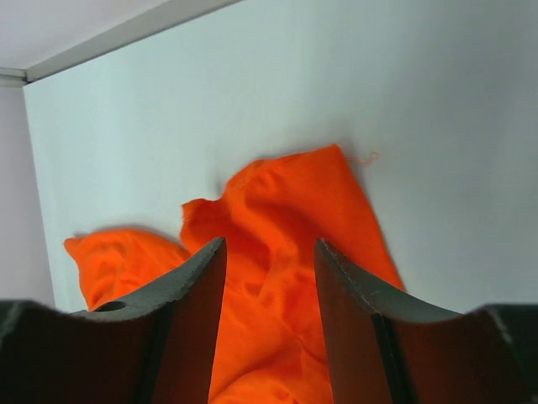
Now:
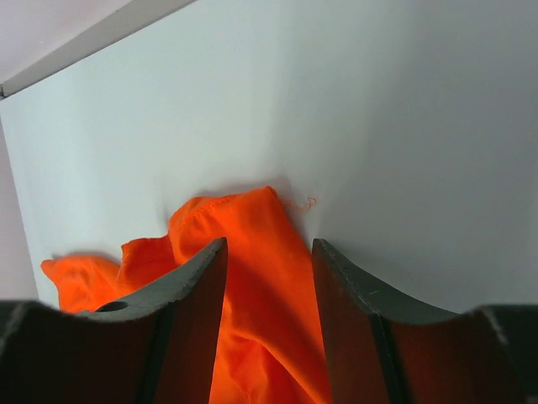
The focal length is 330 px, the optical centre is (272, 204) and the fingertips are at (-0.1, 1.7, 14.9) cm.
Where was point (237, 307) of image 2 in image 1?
[302, 249]
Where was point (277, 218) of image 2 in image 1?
[342, 172]
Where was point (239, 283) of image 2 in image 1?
[302, 231]
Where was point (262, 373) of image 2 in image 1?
[317, 313]
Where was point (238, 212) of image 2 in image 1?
[302, 169]
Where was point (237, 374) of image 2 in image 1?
[289, 316]
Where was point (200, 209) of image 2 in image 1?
[265, 168]
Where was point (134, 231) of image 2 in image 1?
[187, 197]
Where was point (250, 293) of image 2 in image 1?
[312, 239]
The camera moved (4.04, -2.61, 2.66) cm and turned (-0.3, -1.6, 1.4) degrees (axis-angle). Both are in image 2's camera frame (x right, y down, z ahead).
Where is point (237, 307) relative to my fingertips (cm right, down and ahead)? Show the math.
Match in image 1: (302, 249)
Lens distortion: small
With the camera's turn undone = (302, 249) rotated by (0.3, 1.6, -1.4) degrees = (312, 247)
Disparity in x = 312 - 237 = 75 px
Pixels from centre = 312 - 272 = 40 px
Depth = (focal length × move right - pixels from centre × move ahead) / disparity = (330 × 4.04 - 40 × 2.66) / 75 = (1333.2 - 106.4) / 75 = 1226.8 / 75 = 16.4 cm
Right of the camera = (x - centre x) × depth / focal length = (237 - 272) × 16.4 / 330 = -1.7 cm
Down from the camera = (y - centre y) × depth / focal length = (307 - 204) × 16.4 / 330 = 5.1 cm
Offset = (right, down, depth) - fingertips = (-1.7, 5.1, 16.4) - (-0.1, 1.7, 14.9) = (-1.6, 3.4, 1.5) cm
Between the fingers? no
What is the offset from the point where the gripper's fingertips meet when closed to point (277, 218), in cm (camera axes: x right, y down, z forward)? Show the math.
Match in image 1: (342, 172)
Lens distortion: small
With the camera's turn undone = (342, 172) rotated by (0.3, 1.6, -1.4) degrees = (351, 168)
Disparity in x = 351 - 277 = 74 px
Pixels from centre = 351 - 272 = 79 px
Depth = (focal length × move right - pixels from centre × move ahead) / disparity = (330 × 4.04 - 79 × 2.66) / 74 = (1333.2 - 210.14) / 74 = 1123.06 / 74 = 15.2 cm
Right of the camera = (x - centre x) × depth / focal length = (277 - 272) × 15.2 / 330 = 0.2 cm
Down from the camera = (y - centre y) × depth / focal length = (218 - 204) × 15.2 / 330 = 0.6 cm
Offset = (right, down, depth) - fingertips = (0.2, 0.6, 15.2) - (-0.1, 1.7, 14.9) = (0.3, -1.1, 0.3) cm
Between the fingers? maybe
